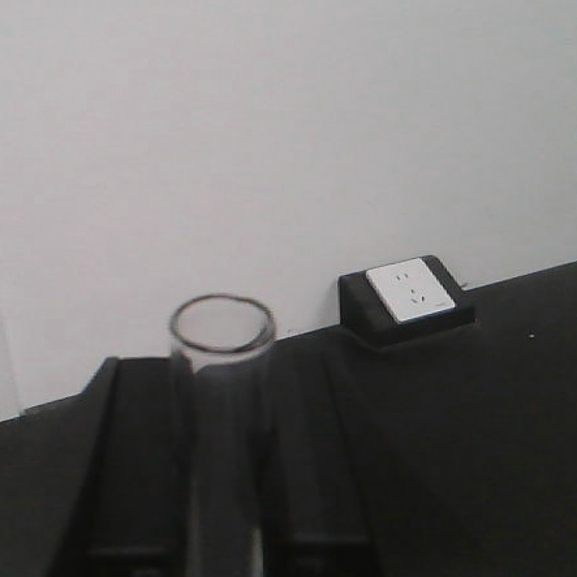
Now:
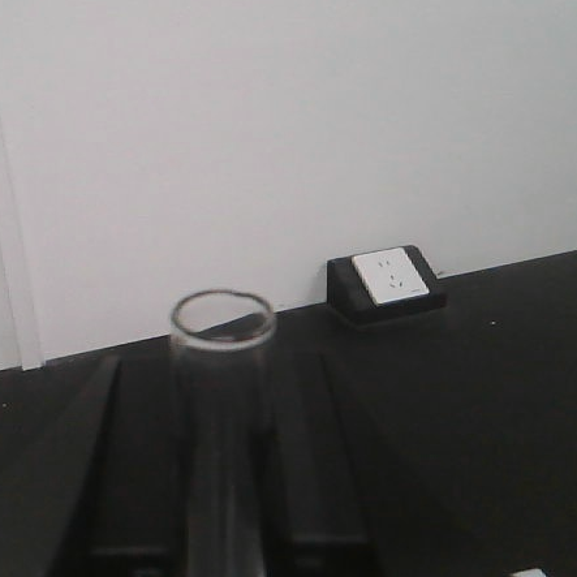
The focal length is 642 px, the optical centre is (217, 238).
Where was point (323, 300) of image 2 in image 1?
[337, 321]
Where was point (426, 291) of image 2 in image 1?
[452, 304]
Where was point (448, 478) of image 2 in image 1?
[510, 525]
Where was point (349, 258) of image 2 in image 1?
[363, 273]
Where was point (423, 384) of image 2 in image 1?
[463, 411]
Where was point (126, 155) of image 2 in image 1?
[105, 168]
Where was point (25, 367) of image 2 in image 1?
[0, 418]
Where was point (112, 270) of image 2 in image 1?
[96, 300]
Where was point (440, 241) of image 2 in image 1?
[461, 249]
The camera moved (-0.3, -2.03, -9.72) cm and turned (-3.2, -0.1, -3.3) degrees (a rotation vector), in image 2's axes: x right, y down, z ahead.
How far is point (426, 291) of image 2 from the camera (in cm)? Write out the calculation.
Match in image 1: (452, 304)
Lens distortion: small
Corrected for the turn = (452, 304) rotated by (3.2, 0.1, 3.3) degrees = (449, 281)
Shift in x = 449 - 426 = 23 px
Pixels from centre = 449 - 217 = 232 px
Depth = (focal length × move right - pixels from centre × move ahead) / shift = (642 × (-0.3) - 232 × (-9.72)) / 23 = (-192.6 - (-2255.04)) / 23 = 2062.44 / 23 = 89.7 cm
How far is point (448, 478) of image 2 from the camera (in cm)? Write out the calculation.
Match in image 1: (510, 525)
Lens distortion: small
Corrected for the turn = (510, 525) rotated by (3.2, 0.1, 3.3) degrees = (489, 499)
Shift in x = 489 - 448 = 41 px
Pixels from centre = 489 - 217 = 272 px
Depth = (focal length × move right - pixels from centre × move ahead) / shift = (642 × (-0.3) - 272 × (-9.72)) / 41 = (-192.6 - (-2643.84)) / 41 = 2451.24 / 41 = 59.8 cm
